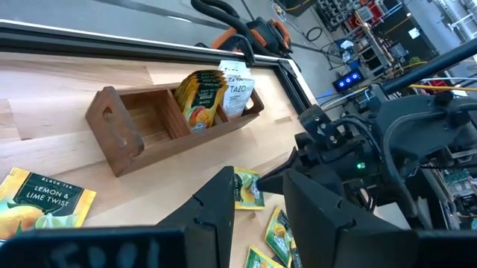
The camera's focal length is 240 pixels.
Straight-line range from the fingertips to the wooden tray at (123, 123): 6.7 inches.
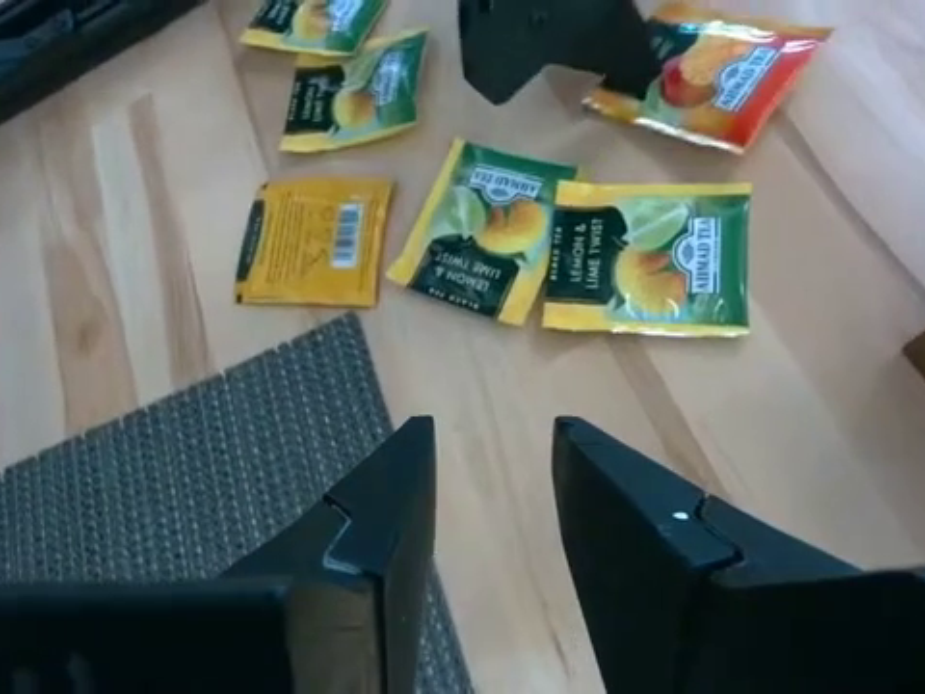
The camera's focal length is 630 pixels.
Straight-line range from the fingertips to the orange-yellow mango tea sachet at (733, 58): 9.3 inches.
